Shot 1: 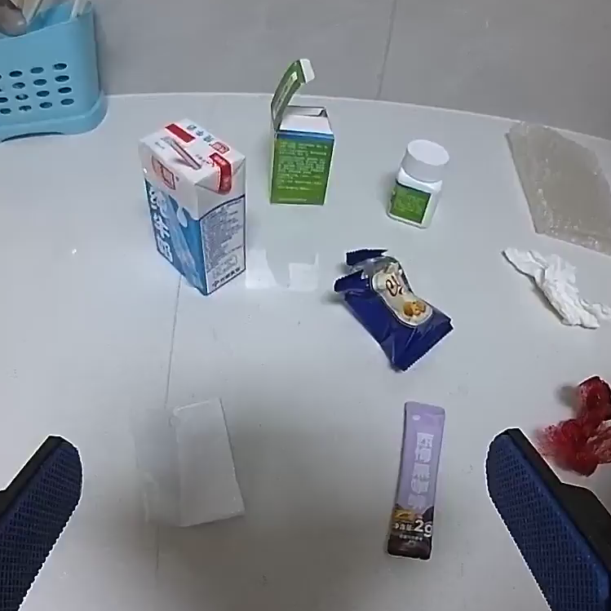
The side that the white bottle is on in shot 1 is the right.
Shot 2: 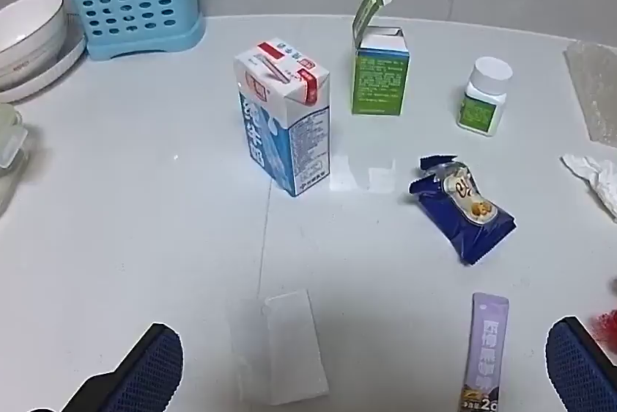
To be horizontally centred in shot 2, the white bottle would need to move left.
